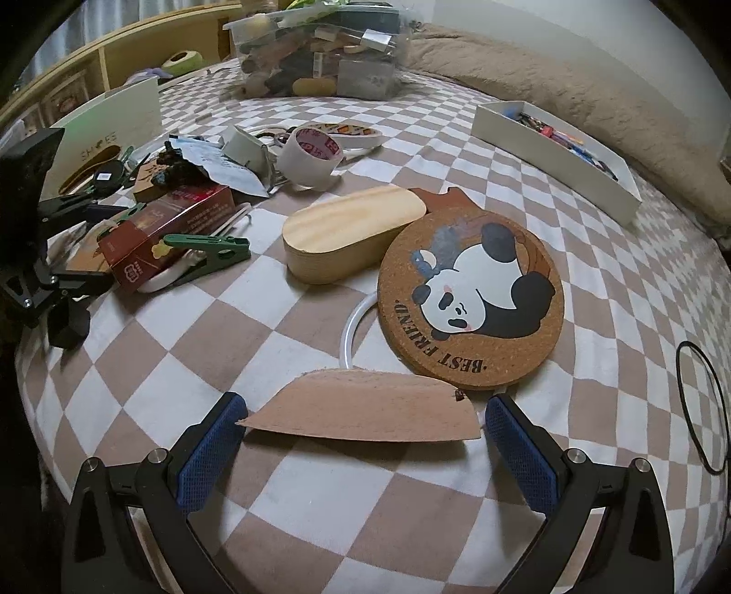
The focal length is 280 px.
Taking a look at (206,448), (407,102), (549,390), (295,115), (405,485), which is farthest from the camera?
(407,102)

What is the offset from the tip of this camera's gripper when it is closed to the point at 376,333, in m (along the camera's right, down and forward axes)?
(0.003, -0.028, 0.001)

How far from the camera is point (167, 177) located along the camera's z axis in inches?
6.07

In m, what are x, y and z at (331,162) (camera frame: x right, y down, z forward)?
(-0.027, -0.109, 0.182)

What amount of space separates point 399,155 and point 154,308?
9.81 inches

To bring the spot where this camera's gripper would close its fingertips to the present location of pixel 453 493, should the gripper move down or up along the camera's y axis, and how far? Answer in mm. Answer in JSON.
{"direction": "down", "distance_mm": 33}

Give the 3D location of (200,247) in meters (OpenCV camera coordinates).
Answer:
(-0.093, -0.037, 0.133)

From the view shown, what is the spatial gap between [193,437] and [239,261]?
108mm

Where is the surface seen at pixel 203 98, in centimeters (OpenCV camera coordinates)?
(-39.2, -51.4, 43.3)

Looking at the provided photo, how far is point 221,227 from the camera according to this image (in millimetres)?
152

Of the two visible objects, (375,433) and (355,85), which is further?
(355,85)

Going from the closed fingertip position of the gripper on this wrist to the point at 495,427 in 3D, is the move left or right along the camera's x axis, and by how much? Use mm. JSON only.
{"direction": "right", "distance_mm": 49}

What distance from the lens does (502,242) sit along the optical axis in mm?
132

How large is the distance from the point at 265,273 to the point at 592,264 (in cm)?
25.2

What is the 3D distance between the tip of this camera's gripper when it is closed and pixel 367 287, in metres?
0.053

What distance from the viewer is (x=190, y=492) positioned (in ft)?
0.184

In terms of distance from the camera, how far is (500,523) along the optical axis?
0.265 feet

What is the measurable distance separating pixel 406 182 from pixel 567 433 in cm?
21.2

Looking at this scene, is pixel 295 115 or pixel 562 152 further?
pixel 295 115

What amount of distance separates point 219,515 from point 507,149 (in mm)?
460

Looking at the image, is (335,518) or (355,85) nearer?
(335,518)

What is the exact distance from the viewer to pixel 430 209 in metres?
0.176

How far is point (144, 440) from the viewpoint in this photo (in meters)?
0.084

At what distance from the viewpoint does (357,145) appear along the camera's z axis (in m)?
0.225

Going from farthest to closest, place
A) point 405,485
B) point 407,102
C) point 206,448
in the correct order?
point 407,102, point 405,485, point 206,448

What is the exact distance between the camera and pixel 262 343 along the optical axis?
0.401 feet

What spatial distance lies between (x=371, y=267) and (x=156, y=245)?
0.124 m
